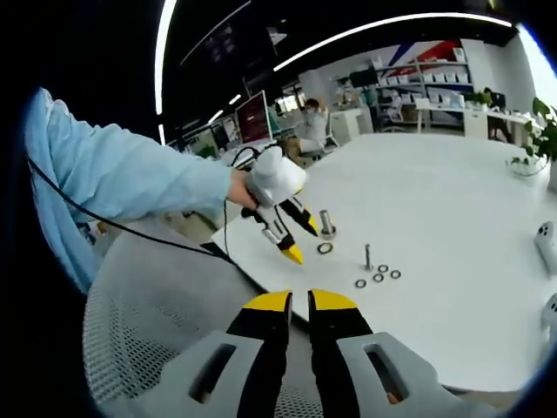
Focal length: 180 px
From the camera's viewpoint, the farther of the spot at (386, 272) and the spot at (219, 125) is the spot at (219, 125).
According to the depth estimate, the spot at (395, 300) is 23.1cm from the camera.
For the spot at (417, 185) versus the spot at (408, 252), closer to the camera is the spot at (408, 252).
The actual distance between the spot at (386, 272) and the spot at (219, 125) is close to 536.2cm.
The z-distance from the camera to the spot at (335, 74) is 418.8cm.
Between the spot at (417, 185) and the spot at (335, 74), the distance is 544.3cm.
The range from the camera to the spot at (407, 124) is 369.7cm.
